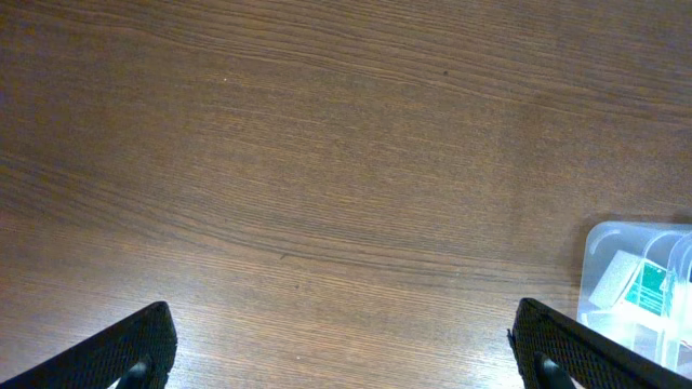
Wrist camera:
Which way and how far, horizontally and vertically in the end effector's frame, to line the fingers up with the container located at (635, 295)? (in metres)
In gripper coordinates, pointing the fingers straight at the container located at (635, 295) calls for a shift of 0.234 m right and 0.125 m down.
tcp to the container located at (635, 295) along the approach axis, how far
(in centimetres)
14.7 cm more.
